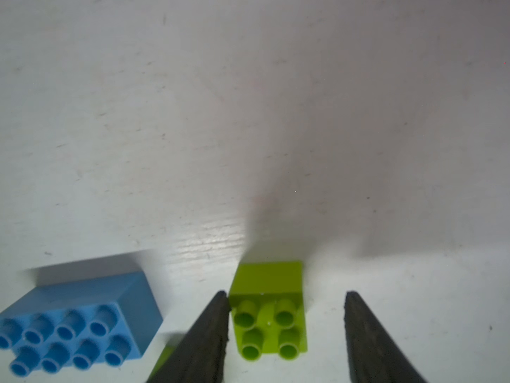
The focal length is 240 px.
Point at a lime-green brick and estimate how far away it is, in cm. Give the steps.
Pixel: (266, 289)
Edge pixels: (231, 313), (304, 309)
Apparent size = sqrt((304 - 231)^2 + (313 - 309)^2) = 73 px
Actual size ≈ 2.7 cm
Distance from the camera = focal length * actual size / apparent size = 240 * 2.7 / 73 = 8.9 cm
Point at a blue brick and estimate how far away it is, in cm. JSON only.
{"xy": [83, 323], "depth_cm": 10.4}
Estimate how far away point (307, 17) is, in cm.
8.9
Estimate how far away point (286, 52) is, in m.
0.092
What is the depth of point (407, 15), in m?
0.088
